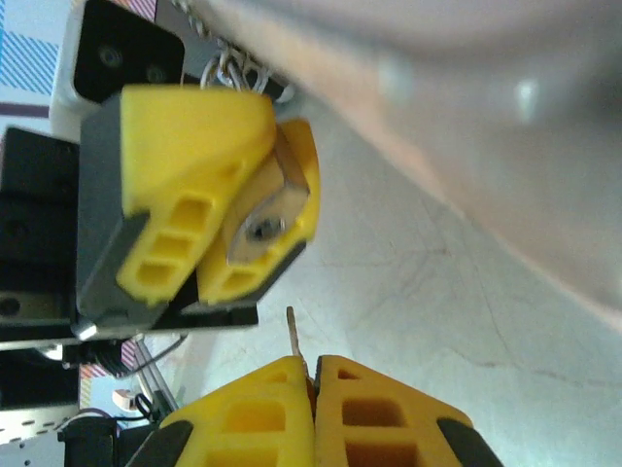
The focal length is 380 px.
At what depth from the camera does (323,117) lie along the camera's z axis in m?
0.280

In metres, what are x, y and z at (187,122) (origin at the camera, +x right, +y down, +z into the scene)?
(-0.028, -0.026, 0.089)

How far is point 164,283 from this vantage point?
108mm

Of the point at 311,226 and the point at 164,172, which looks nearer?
the point at 164,172

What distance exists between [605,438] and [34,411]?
0.254m

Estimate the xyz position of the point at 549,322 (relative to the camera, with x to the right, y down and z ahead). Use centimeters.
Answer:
(9.3, 3.4, 14.5)

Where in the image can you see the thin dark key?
[293, 337]

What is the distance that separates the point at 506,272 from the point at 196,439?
0.473ft

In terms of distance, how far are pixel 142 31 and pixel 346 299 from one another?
7.05 inches

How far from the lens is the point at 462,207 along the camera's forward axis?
180 mm

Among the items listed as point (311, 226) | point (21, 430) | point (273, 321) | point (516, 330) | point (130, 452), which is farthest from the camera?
point (130, 452)

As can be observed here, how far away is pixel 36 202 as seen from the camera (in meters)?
0.121

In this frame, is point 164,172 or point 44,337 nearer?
point 164,172

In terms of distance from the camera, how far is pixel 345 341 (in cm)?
24.3

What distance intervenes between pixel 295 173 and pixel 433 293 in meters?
0.126

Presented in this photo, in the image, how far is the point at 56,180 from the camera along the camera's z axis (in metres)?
0.125

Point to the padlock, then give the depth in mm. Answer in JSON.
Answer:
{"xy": [267, 224], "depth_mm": 97}

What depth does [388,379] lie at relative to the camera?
7.7 cm

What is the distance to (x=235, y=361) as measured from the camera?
37.7 cm
